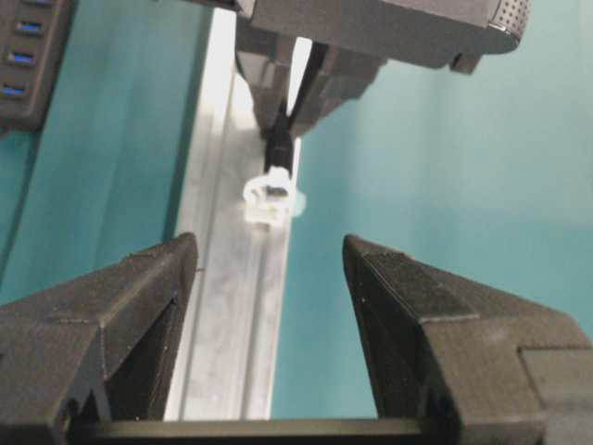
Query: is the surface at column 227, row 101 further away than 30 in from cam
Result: No
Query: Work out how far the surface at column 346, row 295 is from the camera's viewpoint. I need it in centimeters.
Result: 33.2 cm
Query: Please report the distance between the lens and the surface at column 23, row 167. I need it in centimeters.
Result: 33.8 cm
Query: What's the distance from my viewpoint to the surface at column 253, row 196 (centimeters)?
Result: 31.1 cm
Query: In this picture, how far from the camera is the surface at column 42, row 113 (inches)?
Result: 13.4 in
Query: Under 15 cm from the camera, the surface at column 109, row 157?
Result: No
